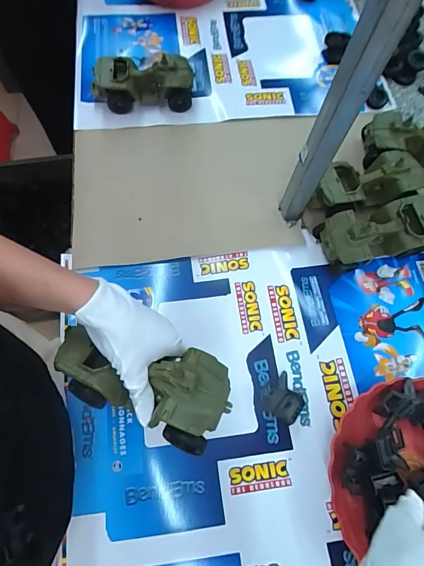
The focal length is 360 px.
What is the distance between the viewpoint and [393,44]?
304 mm

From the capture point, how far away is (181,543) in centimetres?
44.7

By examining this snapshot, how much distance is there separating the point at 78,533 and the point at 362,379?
42.0 cm

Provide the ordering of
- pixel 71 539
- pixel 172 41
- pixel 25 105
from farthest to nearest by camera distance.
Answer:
1. pixel 25 105
2. pixel 172 41
3. pixel 71 539

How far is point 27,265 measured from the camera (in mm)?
320

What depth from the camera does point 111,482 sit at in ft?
1.526

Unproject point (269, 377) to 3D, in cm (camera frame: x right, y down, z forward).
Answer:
(8.1, 13.2, 51.5)

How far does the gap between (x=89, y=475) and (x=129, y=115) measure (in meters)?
0.600

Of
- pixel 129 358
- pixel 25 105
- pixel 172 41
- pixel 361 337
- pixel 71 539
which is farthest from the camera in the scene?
pixel 25 105

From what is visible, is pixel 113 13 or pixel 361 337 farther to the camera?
pixel 113 13

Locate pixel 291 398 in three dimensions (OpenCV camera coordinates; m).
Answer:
(0.107, 0.154, 0.497)

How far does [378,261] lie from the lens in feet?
1.927

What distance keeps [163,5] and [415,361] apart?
86.3 cm

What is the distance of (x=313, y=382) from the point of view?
518mm

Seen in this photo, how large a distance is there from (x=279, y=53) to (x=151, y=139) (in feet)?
1.081

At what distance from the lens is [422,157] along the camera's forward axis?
0.617 m

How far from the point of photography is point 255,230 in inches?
24.85

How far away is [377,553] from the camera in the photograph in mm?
315

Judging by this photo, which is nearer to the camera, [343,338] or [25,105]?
[343,338]

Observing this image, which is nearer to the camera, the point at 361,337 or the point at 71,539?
the point at 71,539

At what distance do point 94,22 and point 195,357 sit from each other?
76.1 cm

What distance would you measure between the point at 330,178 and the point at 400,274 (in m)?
0.187

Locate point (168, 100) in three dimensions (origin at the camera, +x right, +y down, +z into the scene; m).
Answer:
(-0.084, -0.346, 0.652)
